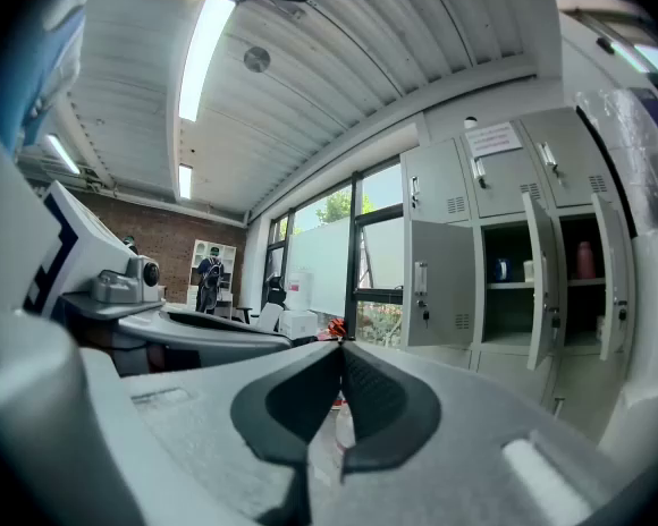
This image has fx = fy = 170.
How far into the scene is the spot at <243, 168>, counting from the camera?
I'd say 8.5 feet.
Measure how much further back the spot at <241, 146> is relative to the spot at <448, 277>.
5.1 feet.
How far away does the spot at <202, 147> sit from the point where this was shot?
Looks like 6.6 feet.
